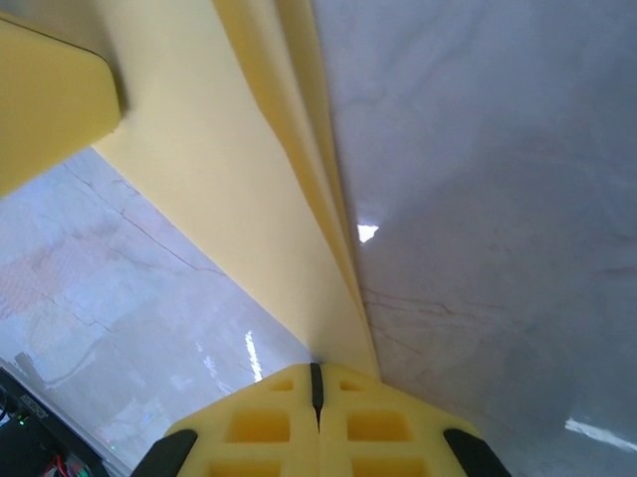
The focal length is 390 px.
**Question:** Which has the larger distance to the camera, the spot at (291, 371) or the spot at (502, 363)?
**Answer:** The spot at (291, 371).

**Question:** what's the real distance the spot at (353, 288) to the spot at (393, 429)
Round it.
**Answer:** 3 centimetres.

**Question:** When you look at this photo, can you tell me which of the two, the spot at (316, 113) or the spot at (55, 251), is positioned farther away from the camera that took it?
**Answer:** The spot at (55, 251).

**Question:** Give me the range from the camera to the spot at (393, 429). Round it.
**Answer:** 7 centimetres.

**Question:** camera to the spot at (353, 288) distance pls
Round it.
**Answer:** 7 centimetres.

